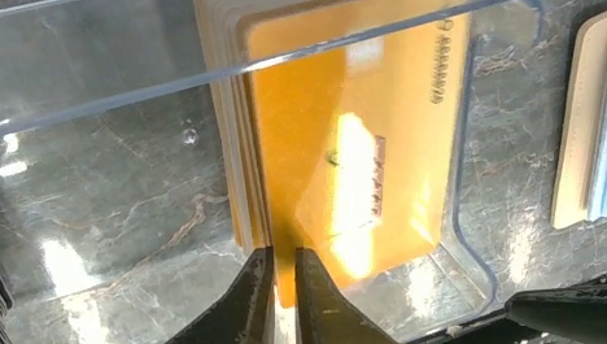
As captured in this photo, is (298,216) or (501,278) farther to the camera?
(501,278)

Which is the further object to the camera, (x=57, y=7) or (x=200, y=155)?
(x=200, y=155)

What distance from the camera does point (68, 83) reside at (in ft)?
0.47

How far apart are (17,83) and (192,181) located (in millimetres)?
59

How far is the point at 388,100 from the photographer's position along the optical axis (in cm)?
13.5

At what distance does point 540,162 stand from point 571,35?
0.179ft

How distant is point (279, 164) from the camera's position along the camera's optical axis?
5.25 inches

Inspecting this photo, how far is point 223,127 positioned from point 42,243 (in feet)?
0.23

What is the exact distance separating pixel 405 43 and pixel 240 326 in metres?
0.07

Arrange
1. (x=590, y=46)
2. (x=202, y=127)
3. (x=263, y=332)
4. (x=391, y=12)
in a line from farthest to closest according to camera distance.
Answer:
1. (x=590, y=46)
2. (x=202, y=127)
3. (x=391, y=12)
4. (x=263, y=332)

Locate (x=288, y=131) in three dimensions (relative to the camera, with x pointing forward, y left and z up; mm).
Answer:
(129, 3, 9)

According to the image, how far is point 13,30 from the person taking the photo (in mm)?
137

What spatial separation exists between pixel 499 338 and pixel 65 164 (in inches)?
9.76

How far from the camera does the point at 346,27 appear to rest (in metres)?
0.12

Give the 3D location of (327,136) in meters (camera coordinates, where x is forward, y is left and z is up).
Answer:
(0.134, -0.006, 0.008)

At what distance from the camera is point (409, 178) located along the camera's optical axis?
15.1 cm

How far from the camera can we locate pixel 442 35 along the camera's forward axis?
5.15 inches

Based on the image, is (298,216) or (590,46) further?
(590,46)

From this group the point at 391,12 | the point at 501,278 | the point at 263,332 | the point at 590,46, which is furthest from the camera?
the point at 501,278

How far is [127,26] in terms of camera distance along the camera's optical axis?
0.14m

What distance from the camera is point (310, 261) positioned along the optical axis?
0.13 metres

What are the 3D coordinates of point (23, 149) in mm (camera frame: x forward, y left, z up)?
(153, 77, 6)

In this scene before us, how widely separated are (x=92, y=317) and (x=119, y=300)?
1.1cm
